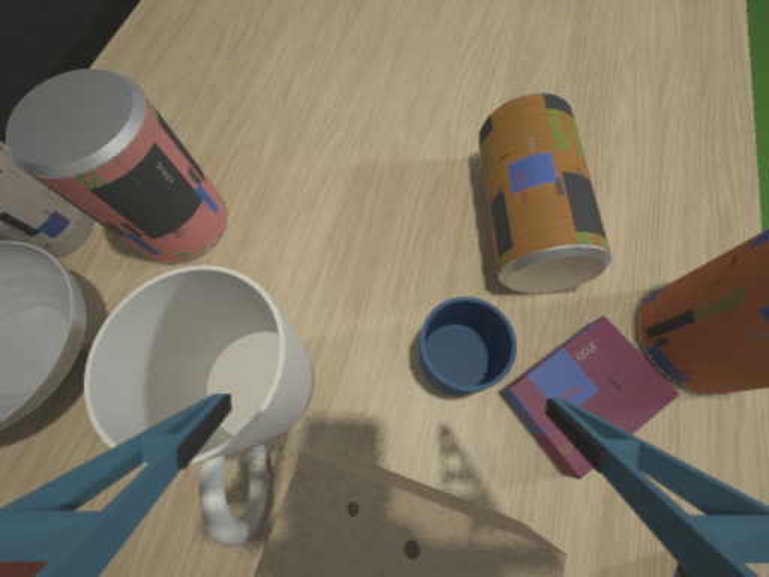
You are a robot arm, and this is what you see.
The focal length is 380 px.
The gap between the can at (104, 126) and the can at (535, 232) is 19.7 centimeters.
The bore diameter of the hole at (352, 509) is 0.6 centimeters.
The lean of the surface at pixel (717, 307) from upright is 0 deg.
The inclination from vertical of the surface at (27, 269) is 42 deg.
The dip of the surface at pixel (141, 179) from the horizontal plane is 90 deg.
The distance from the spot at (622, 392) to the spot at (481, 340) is 8.6 centimeters.
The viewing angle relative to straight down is 21 deg.
